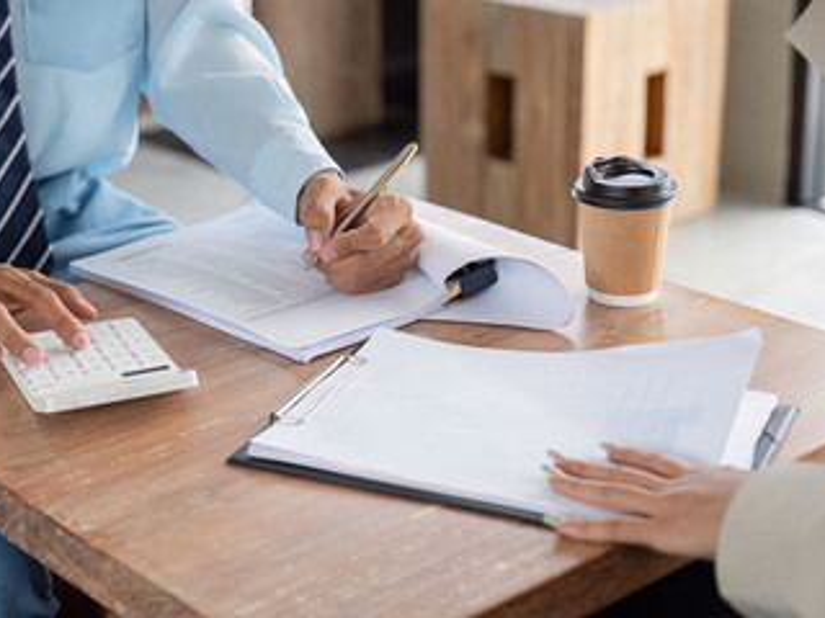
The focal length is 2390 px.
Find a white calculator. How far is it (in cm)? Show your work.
Position in the image: (99, 369)
Edges: (11, 377), (194, 372)
Span in the image = √((194 - 11)² + (377 - 372)²) = 183 px
True span ≈ 12.4 cm
Depth = focal length × true span / span in the image = 2390 × 12.4 / 183 = 161.9 cm
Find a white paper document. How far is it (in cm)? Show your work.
Position in the image: (516, 413)
Edges: (253, 439), (774, 397)
Span in the image = √((774 - 253)² + (439 - 397)²) = 523 px
True span ≈ 34.2 cm
Depth = focal length × true span / span in the image = 2390 × 34.2 / 523 = 156.3 cm
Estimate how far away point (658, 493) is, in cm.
144.8
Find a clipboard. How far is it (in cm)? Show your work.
Position in the image: (439, 498)
Edges: (243, 446), (774, 451)
Span in the image = √((774 - 243)² + (451 - 446)²) = 531 px
True span ≈ 34.5 cm
Depth = focal length × true span / span in the image = 2390 × 34.5 / 531 = 155.3 cm
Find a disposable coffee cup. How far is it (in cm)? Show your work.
Position in the image: (622, 227)
Edges: (622, 305), (625, 158)
Span in the image = √((625 - 622)² + (305 - 158)²) = 147 px
True span ≈ 10.7 cm
Depth = focal length × true span / span in the image = 2390 × 10.7 / 147 = 174.0 cm
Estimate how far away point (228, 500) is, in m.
1.481
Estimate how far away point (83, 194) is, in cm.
214.9
